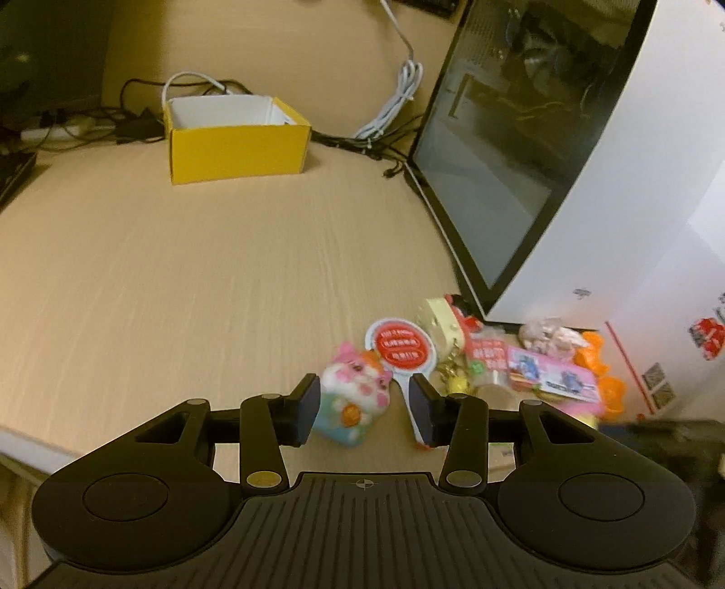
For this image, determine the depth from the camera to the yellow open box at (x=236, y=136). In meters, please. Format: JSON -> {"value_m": 0.370}
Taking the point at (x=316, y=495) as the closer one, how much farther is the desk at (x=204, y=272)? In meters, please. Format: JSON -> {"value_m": 0.224}
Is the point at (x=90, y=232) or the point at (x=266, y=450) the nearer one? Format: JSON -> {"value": "point at (x=266, y=450)"}
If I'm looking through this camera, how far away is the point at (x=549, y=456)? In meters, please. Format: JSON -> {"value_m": 0.060}
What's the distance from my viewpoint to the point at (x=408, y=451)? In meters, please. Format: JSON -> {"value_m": 0.217}
